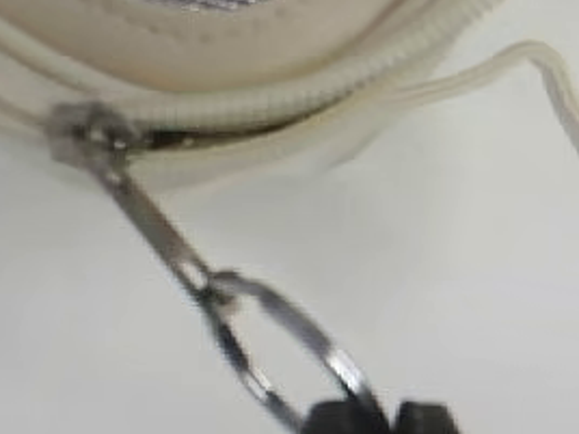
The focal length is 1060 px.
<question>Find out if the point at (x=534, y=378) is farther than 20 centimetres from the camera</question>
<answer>Yes</answer>
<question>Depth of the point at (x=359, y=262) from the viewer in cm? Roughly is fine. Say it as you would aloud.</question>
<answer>Twenty-eight centimetres</answer>
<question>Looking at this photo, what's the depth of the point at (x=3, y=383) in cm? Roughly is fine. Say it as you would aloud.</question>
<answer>Twenty-nine centimetres</answer>
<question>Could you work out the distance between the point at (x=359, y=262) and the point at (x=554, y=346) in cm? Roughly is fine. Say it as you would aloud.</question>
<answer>Six centimetres</answer>
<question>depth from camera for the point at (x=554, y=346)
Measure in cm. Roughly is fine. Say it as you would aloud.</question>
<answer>Twenty-eight centimetres</answer>
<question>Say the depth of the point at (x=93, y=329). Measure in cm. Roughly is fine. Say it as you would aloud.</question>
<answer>Twenty-nine centimetres</answer>
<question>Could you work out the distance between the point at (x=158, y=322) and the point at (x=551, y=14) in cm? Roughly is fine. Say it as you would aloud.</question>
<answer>Thirteen centimetres</answer>
